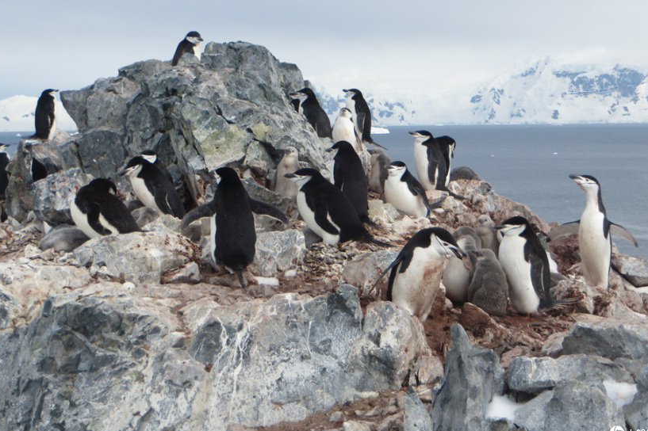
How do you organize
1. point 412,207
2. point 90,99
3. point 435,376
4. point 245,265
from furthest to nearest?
point 90,99, point 412,207, point 245,265, point 435,376

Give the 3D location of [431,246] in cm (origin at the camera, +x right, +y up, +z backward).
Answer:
(97, -27, -583)

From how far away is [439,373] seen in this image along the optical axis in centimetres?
498

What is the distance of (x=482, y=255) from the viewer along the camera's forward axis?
21.1 ft

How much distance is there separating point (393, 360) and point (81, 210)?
4328 mm

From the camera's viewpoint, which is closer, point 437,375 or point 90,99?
point 437,375

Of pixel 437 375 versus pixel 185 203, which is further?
pixel 185 203

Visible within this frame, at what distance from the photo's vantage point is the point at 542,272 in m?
6.46

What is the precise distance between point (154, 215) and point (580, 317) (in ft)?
17.5

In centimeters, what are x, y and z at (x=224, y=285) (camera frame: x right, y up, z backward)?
(-94, -67, -610)

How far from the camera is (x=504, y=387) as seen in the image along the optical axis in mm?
4443

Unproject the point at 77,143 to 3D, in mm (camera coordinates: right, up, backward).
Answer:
(-4275, 1258, -11084)

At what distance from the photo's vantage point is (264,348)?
4.98 metres

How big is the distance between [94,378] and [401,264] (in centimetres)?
271

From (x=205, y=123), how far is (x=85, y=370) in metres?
5.16

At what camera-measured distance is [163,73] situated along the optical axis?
10600 mm

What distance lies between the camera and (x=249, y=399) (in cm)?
477

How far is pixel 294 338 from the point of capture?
503 cm

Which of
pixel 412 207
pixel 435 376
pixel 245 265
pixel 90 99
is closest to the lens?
pixel 435 376

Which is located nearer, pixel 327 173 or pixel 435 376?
pixel 435 376

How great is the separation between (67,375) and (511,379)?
11.0 feet

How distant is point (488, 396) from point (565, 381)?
514 millimetres

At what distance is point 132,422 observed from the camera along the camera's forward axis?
15.5 feet
